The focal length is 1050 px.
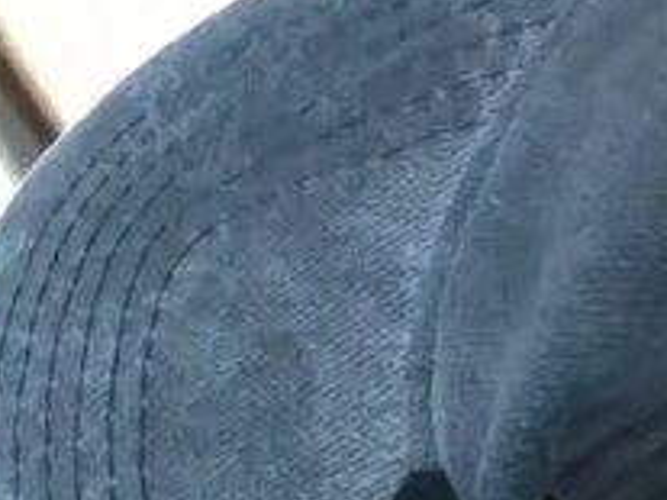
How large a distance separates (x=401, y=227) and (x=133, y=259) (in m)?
0.03

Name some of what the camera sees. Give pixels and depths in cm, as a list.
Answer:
- brim (146,404): 12.3 cm

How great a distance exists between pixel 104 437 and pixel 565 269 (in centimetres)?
5.8

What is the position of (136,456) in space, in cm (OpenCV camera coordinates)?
(-2.3, 2.5, 12.3)

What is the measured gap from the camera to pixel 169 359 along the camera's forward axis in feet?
0.41

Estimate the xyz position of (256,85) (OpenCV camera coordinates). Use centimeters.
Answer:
(-0.8, -1.8, 12.0)

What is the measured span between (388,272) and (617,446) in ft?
0.10

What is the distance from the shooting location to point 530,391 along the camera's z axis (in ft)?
0.31

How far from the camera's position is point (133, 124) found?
12.2cm

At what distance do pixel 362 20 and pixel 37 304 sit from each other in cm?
4.9

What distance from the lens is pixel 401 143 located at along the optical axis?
11.7 cm

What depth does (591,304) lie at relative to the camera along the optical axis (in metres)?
0.10

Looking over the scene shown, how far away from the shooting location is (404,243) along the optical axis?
117mm

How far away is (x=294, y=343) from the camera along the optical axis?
121 millimetres

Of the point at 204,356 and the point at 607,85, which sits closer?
the point at 607,85

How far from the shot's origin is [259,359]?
12.2 centimetres
